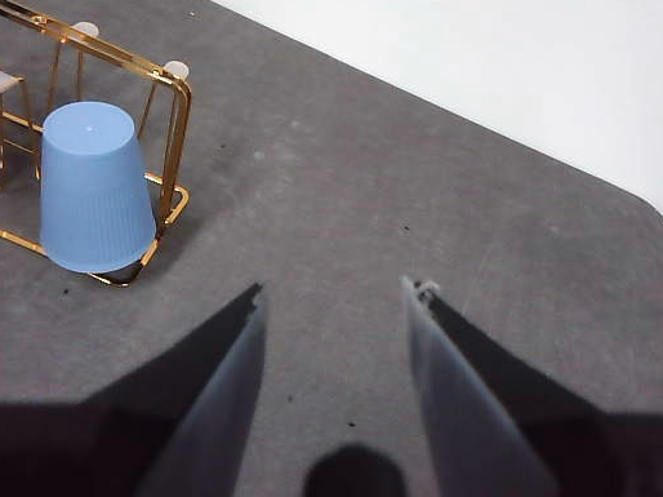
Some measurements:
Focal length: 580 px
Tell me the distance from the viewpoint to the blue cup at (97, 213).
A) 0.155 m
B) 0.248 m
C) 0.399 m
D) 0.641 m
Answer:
C)
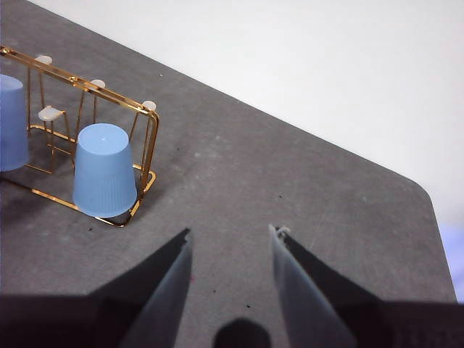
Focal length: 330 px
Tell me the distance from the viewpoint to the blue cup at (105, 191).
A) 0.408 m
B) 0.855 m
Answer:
A)
